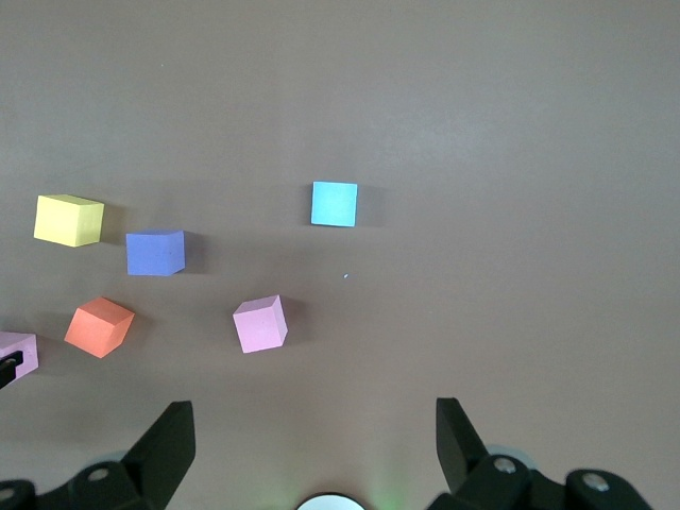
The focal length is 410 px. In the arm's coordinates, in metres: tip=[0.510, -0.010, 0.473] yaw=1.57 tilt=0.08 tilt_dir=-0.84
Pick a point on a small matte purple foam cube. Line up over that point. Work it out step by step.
Small matte purple foam cube: pixel (260, 321)
Spot straight below the gripper: (349, 244)
Gap right in the image ≈ -0.127 m
Gap up in the image ≈ -0.102 m
Image right, in the arm's axes = (cos(yaw), sin(yaw)) = (cos(1.57), sin(1.57)) = (0.001, 1.000)
Image up, in the arm's axes = (-sin(yaw), cos(yaw)) = (-1.000, 0.001)
Move = gap right · image right + gap up · image up = -0.127 · (0.001, 1.000) + (-0.102) · (-1.000, 0.001) = (0.102, -0.127) m
New position = tip + move = (0.510, -0.010) + (0.102, -0.127) = (0.612, -0.137) m
Length of the move = √(0.102² + (-0.127)²) = 0.163 m
Lined up before the move (within 0.02 m)? 0.163 ≥ 0.02, so no
